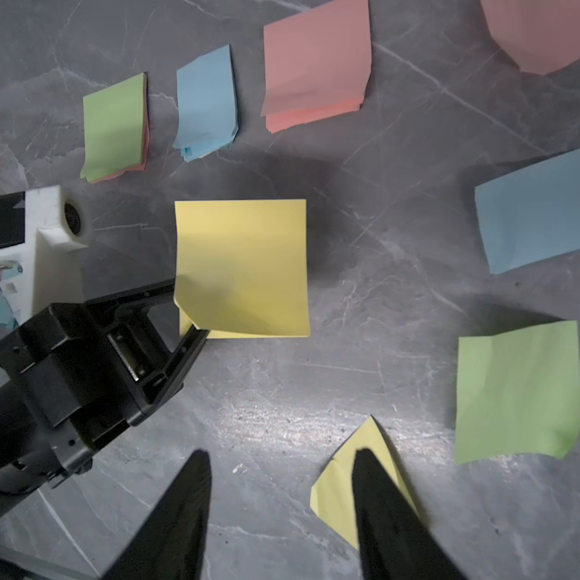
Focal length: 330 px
Query: For the pale green page located at (520, 391) and the curled pink page located at (545, 33), which is farther from the gripper's fingertips?
Result: curled pink page
Query: In the frame, is the curled pink page located at (545, 33) to the right or to the left of the thin yellow paper page located at (330, 496)?
Result: right
Query: In the image, should the pale green page located at (520, 391) move up or down to reach the thin yellow paper page located at (330, 496)?
Result: down
